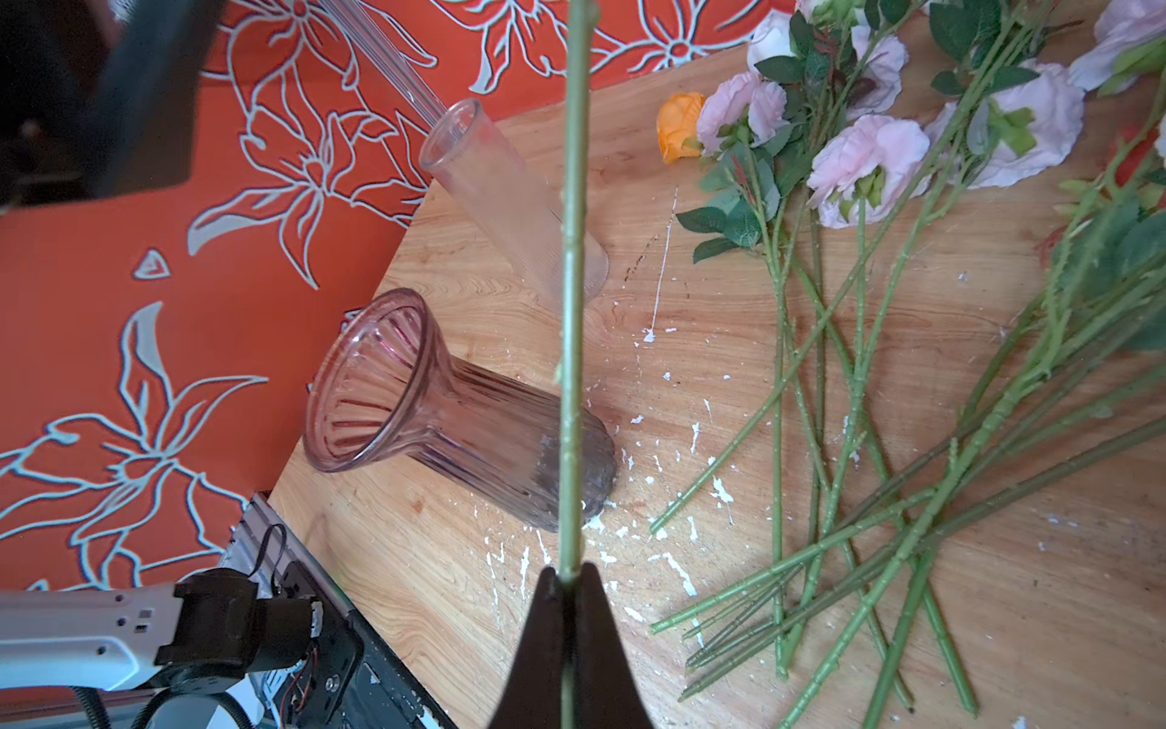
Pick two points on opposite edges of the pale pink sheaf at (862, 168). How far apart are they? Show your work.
Actual size ~ 6.3 cm
Opposite edges: (827, 143), (901, 195)
Size in pixels = sqrt((901 - 827)**2 + (195 - 143)**2) = 90 px
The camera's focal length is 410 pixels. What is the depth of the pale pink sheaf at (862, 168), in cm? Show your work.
Depth = focal length * actual size / size in pixels = 410 * 6.3 / 90 = 28.7 cm
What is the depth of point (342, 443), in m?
0.22
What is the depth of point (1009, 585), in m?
0.21
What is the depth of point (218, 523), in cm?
65.1
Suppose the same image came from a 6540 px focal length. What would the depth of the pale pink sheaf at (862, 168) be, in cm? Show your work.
Depth = focal length * actual size / size in pixels = 6540 * 6.3 / 90 = 457.8 cm
